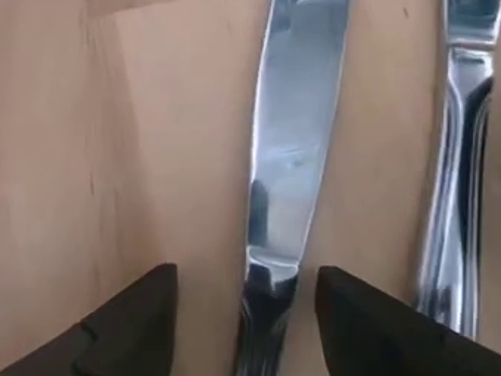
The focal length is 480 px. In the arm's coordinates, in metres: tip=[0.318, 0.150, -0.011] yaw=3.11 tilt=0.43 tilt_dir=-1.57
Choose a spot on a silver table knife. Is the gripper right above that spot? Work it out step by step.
Silver table knife: at (304, 44)
Going straight down, the gripper lands at: (256, 284)
Offset right in the picture ≈ 0.011 m
Offset up in the picture ≈ 0.055 m
Picture right, in the arm's axes = (cos(yaw), sin(yaw)) = (cos(3.11), sin(3.11)) = (-1.000, 0.032)
Picture up, in the arm's axes = (-sin(yaw), cos(yaw)) = (-0.032, -1.000)
Move = offset right · picture right + offset up · picture up = 0.011 · (-1.000, 0.032) + 0.055 · (-0.032, -1.000) = (-0.013, -0.055) m
New position = tip + move = (0.318, 0.150) + (-0.013, -0.055) = (0.305, 0.095) m
Length of the move = √((-0.013)² + (-0.055)²) = 0.057 m
Lined up (within 0.02 m)? 0.057 ≥ 0.02, so no
